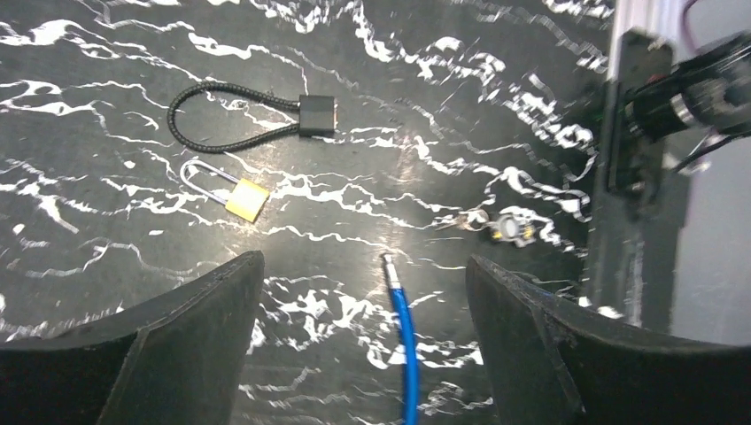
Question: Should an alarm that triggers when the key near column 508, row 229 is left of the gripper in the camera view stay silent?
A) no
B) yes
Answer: B)

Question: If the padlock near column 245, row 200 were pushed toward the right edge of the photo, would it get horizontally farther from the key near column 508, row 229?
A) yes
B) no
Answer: B)

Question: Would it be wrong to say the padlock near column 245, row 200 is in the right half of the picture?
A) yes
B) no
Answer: A)

